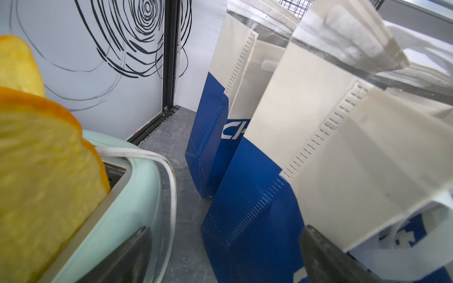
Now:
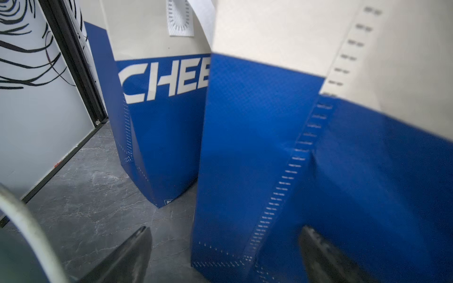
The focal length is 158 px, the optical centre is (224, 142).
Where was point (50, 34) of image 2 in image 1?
[162, 41]
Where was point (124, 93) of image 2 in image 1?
[222, 133]
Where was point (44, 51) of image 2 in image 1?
[155, 53]
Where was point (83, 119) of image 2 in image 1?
[158, 104]
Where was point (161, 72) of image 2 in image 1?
[245, 127]
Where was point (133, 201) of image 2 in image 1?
[187, 185]
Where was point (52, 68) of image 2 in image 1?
[155, 65]
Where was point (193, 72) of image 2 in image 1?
hidden
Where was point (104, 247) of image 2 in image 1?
[167, 209]
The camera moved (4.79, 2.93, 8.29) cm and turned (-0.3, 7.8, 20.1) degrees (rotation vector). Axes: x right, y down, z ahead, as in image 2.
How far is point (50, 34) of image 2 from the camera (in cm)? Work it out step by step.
Match in image 1: (162, 41)
Lens distortion: small, but non-square pixels can throw off triangulation
Depth by eye ≈ 33.4 cm
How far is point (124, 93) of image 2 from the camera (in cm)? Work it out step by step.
Match in image 1: (222, 133)
Lens distortion: small
With the camera's turn undone = (222, 133) rotated by (0.3, -7.8, -20.1) degrees = (198, 137)
Disparity in x = 198 - 124 = 74 px
Pixels from centre = 198 - 224 = -26 px
Depth = (focal length × move right - pixels from centre × move ahead) / disparity = (158 × 4.79 - (-26) × 8.29) / 74 = (756.82 - (-215.54)) / 74 = 972.36 / 74 = 13.1 cm
